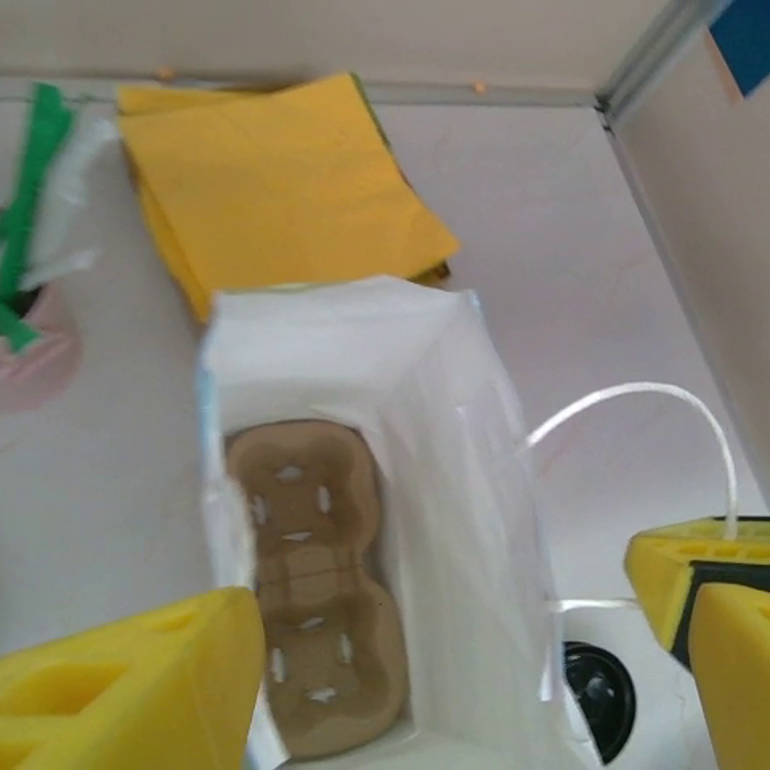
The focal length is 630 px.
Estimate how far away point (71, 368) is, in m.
0.436
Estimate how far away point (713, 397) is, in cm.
68.8
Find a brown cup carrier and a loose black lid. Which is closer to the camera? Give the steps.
Brown cup carrier: pixel (308, 586), depth ≈ 41.7 cm
Loose black lid: pixel (597, 700), depth ≈ 49.0 cm
Comparison: 41.7 < 49.0
Closer: brown cup carrier
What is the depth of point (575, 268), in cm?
67.2
